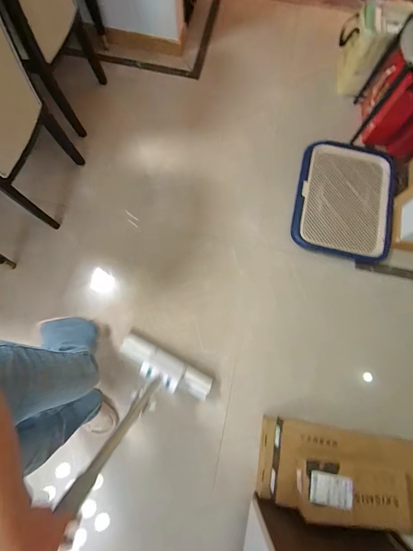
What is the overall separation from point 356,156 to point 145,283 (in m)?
1.202

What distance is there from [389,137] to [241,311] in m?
1.078

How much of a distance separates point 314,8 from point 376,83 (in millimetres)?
772

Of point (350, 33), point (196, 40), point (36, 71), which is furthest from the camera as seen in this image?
point (196, 40)

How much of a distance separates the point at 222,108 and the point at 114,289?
124.3cm

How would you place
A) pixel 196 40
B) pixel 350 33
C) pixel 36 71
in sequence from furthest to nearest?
pixel 196 40, pixel 350 33, pixel 36 71

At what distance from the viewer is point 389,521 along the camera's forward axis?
0.797 metres

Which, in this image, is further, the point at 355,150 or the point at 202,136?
the point at 202,136

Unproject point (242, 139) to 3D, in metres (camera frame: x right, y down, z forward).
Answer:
(0.213, -0.799, 1.655)

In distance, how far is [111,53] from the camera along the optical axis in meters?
1.571

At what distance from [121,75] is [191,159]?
61.0 cm

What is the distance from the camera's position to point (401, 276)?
1.284 metres

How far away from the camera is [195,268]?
1398 millimetres

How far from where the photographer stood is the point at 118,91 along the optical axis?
1.625 meters

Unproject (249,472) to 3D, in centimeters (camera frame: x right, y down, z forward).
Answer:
(16.2, 74.8, 107.0)

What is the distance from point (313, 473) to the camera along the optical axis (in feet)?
2.755

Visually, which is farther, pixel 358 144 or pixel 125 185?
pixel 125 185

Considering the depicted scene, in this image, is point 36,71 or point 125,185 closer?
point 36,71

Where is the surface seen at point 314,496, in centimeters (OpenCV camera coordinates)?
(31.8, 64.9, 82.7)

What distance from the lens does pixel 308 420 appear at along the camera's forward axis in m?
1.073

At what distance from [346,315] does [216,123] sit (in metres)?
1.289

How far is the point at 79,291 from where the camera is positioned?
4.262ft

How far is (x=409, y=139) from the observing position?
1.295 metres
